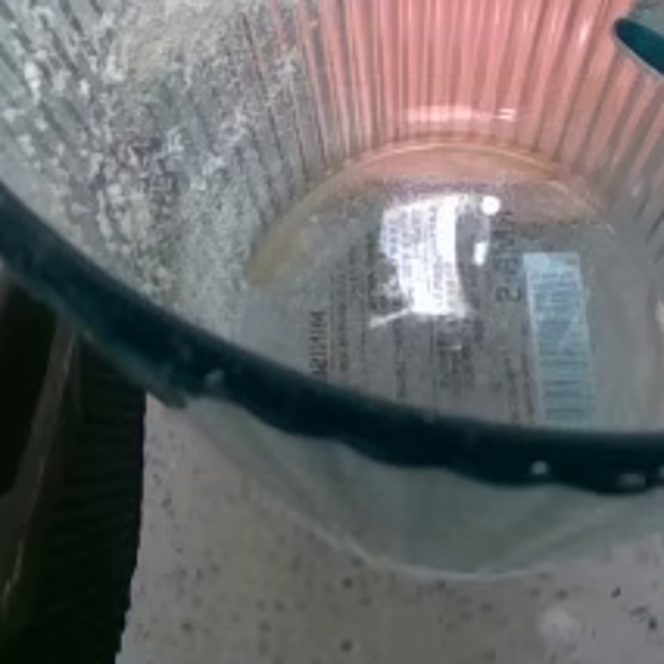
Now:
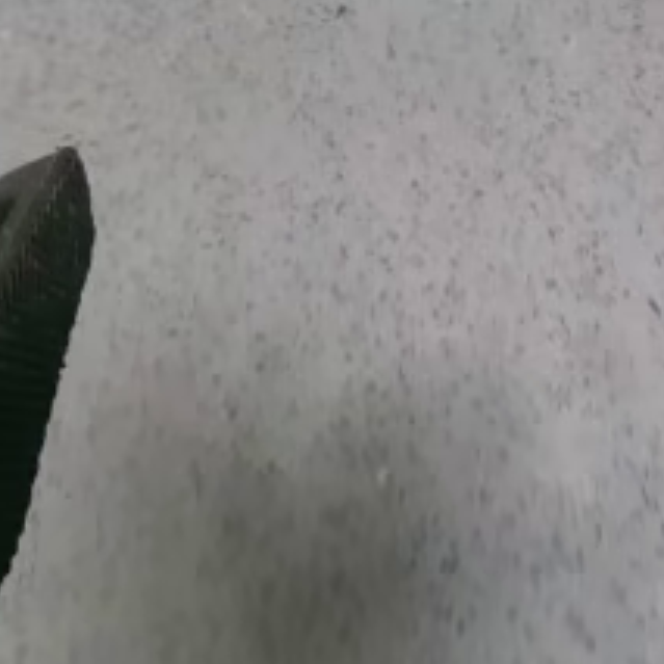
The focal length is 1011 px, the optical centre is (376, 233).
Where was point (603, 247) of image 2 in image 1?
out of view
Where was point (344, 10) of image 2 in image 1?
out of view
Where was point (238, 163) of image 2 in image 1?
out of view
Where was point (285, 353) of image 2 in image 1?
out of view
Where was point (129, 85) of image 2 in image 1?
out of view
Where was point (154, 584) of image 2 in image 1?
out of view
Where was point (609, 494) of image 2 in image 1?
out of view
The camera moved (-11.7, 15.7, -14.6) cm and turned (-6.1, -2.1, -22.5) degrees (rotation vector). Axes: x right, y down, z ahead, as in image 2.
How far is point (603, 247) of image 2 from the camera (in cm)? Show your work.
Same point in image 1: out of view, so can't triangulate
Depth ~ 37.8 cm
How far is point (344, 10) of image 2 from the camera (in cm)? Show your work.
Same point in image 1: out of view, so can't triangulate
Depth ~ 44.8 cm
